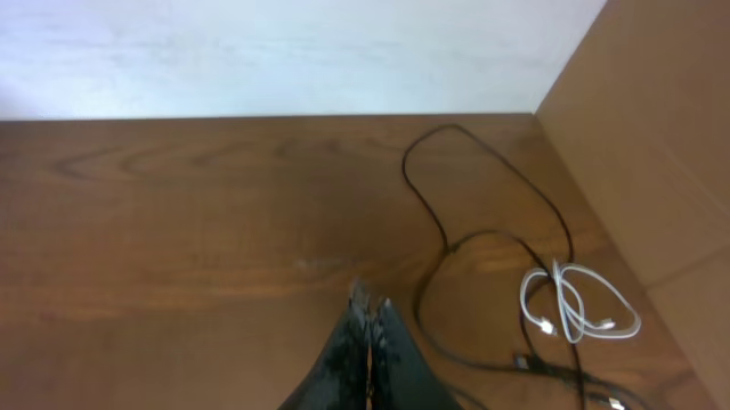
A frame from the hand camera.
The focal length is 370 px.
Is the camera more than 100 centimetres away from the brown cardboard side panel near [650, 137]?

no

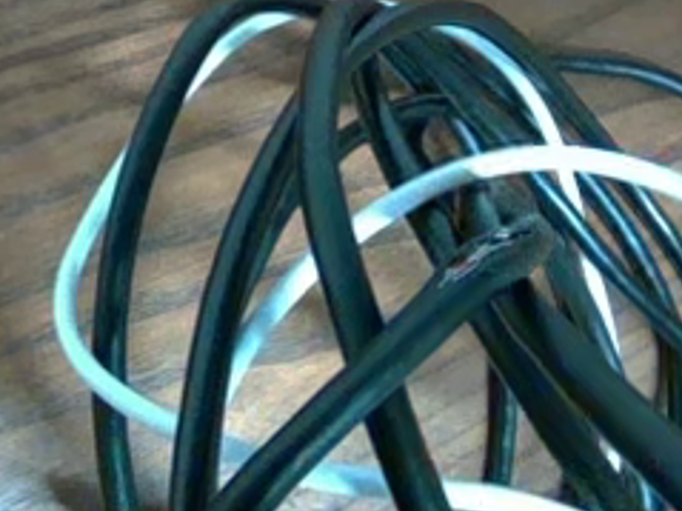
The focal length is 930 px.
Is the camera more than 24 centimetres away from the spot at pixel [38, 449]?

no

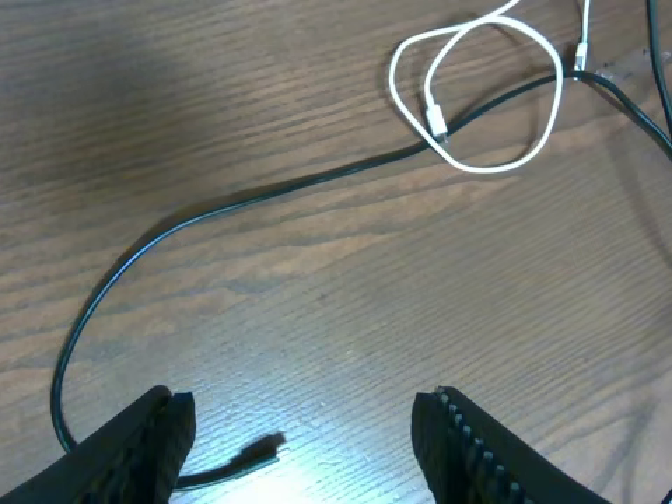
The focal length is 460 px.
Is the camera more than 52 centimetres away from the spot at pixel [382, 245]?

no

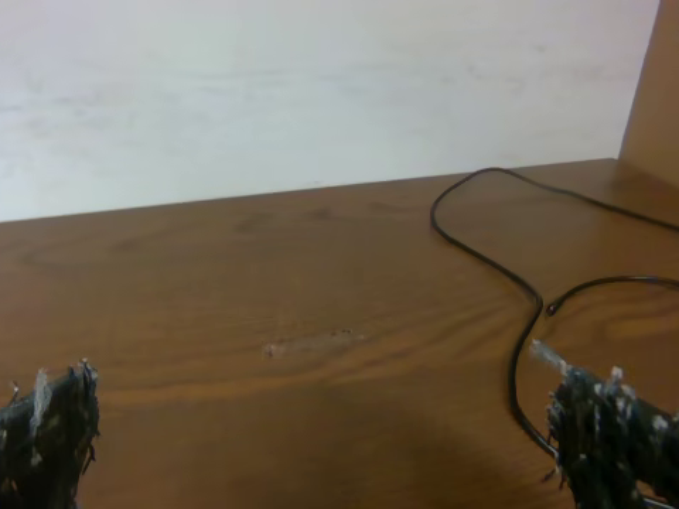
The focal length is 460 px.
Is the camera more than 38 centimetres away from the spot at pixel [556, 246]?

yes

